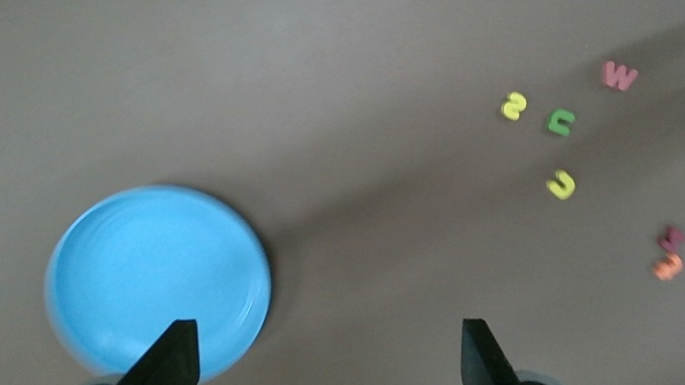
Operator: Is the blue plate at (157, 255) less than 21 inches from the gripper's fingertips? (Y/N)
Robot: Y
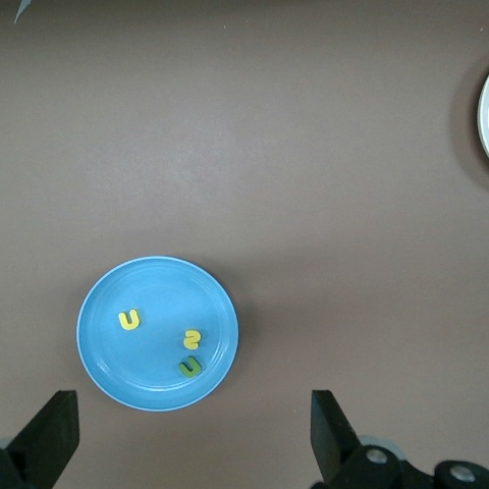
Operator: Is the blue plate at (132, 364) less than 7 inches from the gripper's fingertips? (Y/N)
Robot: N
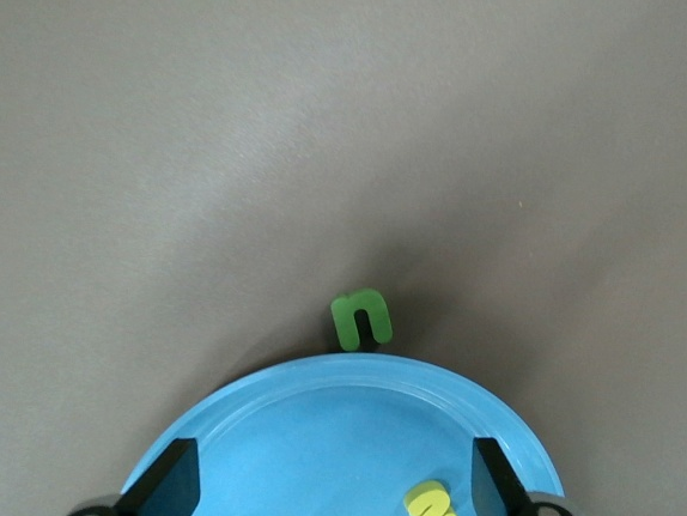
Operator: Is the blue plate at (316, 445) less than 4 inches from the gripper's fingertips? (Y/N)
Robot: Y
